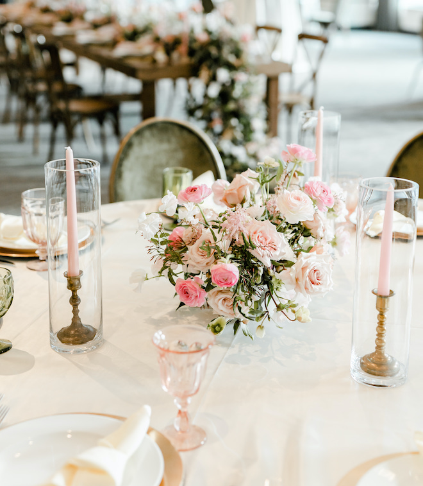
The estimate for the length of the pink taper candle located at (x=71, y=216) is 0.2 metres.
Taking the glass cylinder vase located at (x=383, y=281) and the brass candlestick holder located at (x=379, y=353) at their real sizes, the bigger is the glass cylinder vase.
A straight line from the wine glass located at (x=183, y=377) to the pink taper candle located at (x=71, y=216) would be 0.3 metres long.
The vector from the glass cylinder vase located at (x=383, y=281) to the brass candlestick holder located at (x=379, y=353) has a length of 0.1 metres.
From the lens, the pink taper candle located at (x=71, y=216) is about 1.4 metres away.
